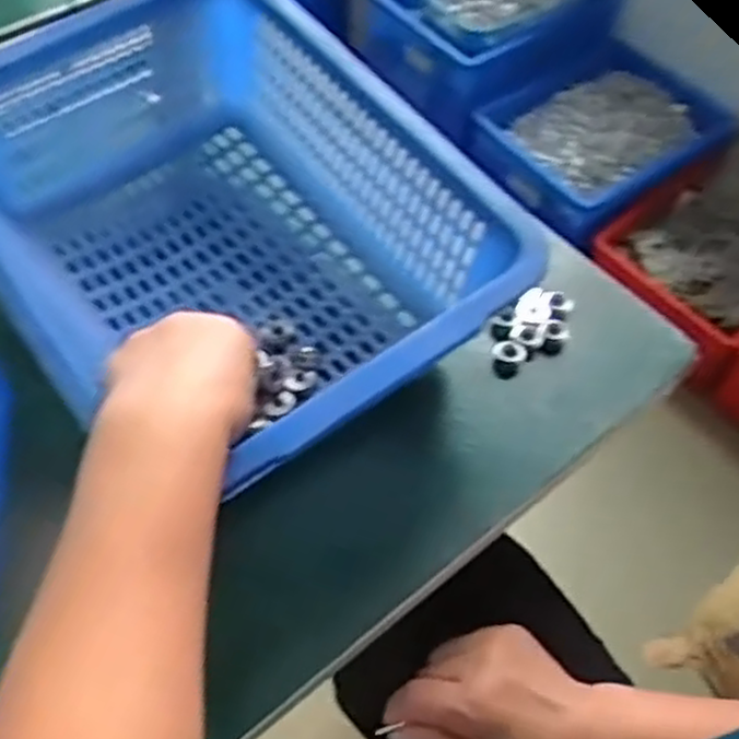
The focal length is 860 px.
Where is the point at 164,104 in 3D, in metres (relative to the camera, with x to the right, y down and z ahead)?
(-0.160, -0.207, 0.668)

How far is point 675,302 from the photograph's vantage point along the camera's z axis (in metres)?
1.379

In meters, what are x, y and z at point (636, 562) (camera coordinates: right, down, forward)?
(0.401, 0.290, 1.290)

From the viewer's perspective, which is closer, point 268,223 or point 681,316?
point 268,223

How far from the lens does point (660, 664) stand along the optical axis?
121.0 cm

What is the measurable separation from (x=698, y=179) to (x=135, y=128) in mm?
1078

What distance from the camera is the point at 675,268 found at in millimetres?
1387

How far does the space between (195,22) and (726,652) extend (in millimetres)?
1024

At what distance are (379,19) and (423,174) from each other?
117.2 centimetres

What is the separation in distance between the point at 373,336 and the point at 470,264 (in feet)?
0.296

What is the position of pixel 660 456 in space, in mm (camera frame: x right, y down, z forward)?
(423, 126, 1248)

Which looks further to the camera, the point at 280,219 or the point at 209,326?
the point at 280,219

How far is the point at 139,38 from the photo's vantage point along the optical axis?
0.618m

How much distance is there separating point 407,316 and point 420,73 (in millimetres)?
1023

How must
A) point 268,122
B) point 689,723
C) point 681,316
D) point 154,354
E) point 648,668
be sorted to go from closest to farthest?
point 154,354 → point 689,723 → point 268,122 → point 648,668 → point 681,316

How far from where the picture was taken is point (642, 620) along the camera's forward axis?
4.291 feet

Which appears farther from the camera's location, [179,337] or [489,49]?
[489,49]

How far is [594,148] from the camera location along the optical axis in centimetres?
144.2

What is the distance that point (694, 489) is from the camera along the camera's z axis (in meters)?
1.279

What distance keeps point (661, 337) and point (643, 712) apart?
0.818 feet

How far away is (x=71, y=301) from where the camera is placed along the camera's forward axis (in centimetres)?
59.0

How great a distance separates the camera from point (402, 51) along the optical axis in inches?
61.20

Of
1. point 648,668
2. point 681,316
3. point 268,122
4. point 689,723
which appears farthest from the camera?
point 681,316
